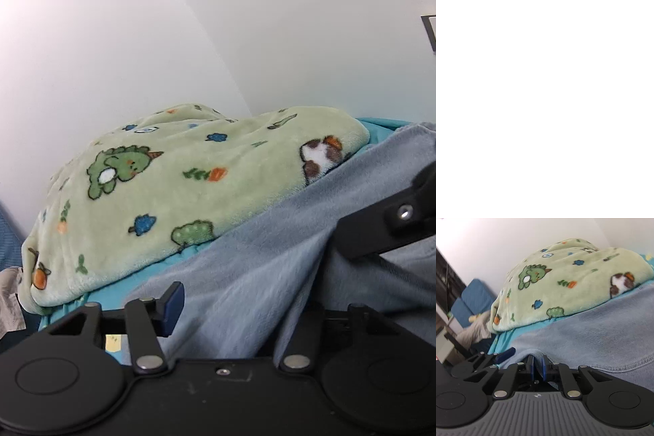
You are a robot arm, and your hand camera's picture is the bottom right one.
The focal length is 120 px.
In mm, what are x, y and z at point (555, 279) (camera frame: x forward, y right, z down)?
(508, 47, -200)

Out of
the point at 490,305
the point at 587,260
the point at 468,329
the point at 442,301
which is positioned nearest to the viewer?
the point at 587,260

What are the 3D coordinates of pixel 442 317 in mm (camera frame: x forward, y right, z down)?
(1483, -1617, -152)

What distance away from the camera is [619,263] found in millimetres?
342

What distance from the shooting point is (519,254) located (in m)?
0.957

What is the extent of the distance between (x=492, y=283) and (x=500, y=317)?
68.0 cm

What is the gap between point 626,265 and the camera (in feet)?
1.048

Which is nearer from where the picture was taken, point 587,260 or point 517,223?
point 587,260

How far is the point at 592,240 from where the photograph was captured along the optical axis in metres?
0.816

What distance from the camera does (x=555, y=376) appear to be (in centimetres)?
8.9

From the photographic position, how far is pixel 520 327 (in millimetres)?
612

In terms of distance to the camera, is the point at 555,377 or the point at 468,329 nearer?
the point at 555,377

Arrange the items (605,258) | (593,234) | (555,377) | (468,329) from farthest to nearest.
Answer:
(468,329) → (593,234) → (605,258) → (555,377)

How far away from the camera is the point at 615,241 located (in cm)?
67.1

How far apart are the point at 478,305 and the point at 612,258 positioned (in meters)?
1.256

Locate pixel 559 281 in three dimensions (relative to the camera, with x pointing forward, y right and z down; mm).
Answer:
(498, 61, -190)

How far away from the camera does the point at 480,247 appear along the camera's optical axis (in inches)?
35.81

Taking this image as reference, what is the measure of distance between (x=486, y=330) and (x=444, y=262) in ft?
3.995

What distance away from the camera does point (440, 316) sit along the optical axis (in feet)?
4.823

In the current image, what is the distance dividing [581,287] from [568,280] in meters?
0.085

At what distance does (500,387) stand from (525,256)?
3.678 ft

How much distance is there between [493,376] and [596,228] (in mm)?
1187

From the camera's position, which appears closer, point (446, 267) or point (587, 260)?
point (587, 260)
